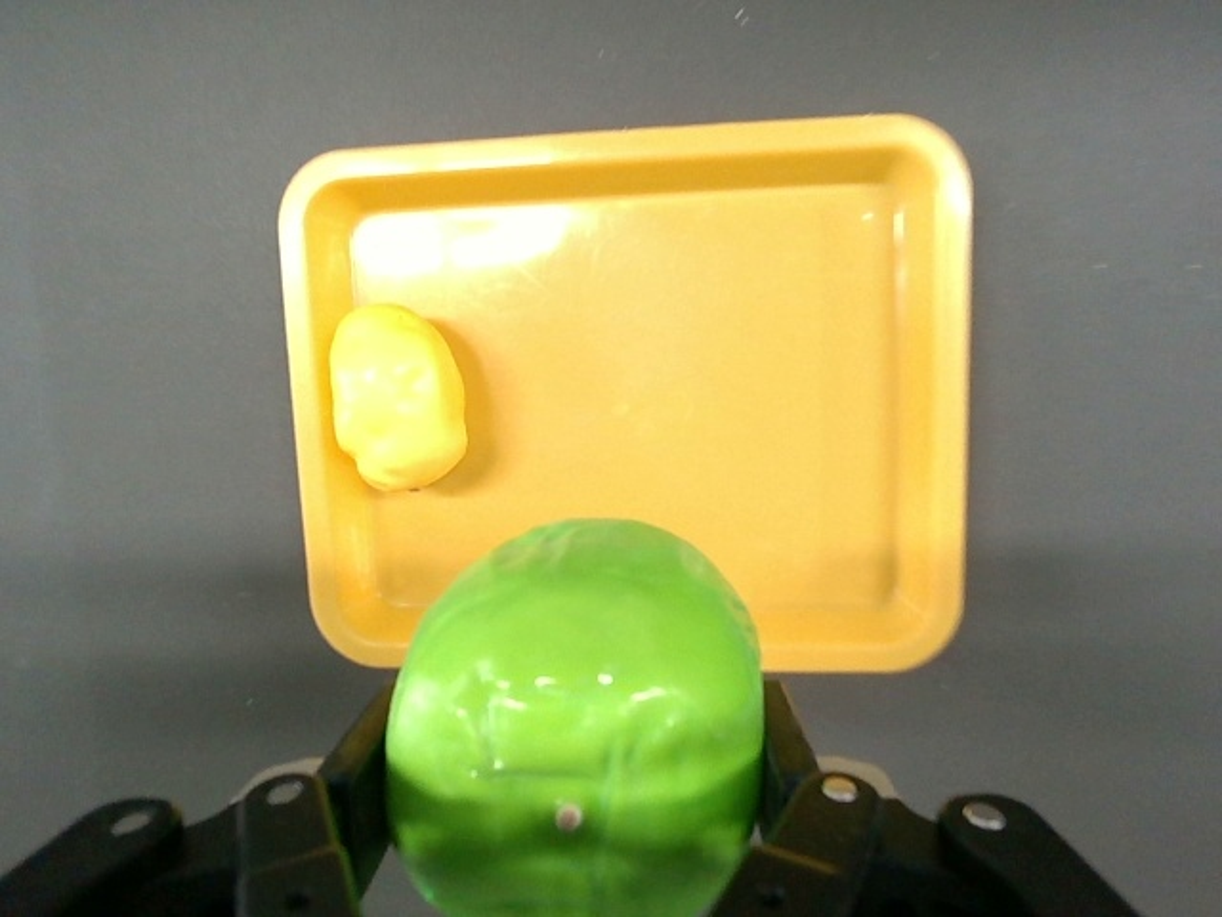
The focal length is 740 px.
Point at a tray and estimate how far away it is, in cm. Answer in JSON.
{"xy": [701, 325], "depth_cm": 37.8}
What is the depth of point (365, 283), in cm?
39.1
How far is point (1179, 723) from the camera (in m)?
0.39
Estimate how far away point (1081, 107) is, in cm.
35.2
